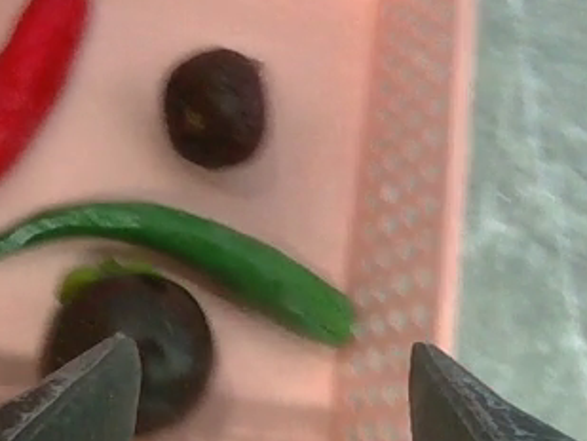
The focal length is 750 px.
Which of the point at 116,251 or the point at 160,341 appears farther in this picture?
the point at 116,251

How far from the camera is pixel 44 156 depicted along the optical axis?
31.3 cm

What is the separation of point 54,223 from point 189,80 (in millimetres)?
78

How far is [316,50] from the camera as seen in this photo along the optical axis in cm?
37.7

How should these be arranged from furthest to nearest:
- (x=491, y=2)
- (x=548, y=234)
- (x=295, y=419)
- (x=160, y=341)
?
1. (x=491, y=2)
2. (x=548, y=234)
3. (x=295, y=419)
4. (x=160, y=341)

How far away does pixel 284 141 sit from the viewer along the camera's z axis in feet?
1.168

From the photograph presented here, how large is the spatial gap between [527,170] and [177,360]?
0.241 m

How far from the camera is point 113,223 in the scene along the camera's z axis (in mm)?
296

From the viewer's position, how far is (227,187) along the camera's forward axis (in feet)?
1.114

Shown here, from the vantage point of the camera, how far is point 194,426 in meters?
0.305

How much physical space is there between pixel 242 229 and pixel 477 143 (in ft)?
0.480

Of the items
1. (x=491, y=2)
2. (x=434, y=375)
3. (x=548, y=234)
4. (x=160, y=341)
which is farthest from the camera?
(x=491, y=2)

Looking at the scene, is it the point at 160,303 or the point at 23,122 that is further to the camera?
the point at 23,122

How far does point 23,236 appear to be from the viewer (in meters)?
0.289

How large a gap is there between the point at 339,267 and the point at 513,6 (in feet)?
0.668

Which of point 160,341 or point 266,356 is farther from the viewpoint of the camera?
point 266,356

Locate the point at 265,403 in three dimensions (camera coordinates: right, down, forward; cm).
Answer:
(-1.2, 7.9, 31.8)

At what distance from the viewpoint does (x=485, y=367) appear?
367 millimetres

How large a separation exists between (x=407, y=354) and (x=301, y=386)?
0.063 meters

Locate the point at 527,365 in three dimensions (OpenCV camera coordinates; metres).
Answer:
(0.120, 0.075, 0.376)

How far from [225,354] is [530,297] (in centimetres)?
17.1

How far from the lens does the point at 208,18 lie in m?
0.360

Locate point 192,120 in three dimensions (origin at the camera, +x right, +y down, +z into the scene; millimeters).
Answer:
(-41, -40, 305)
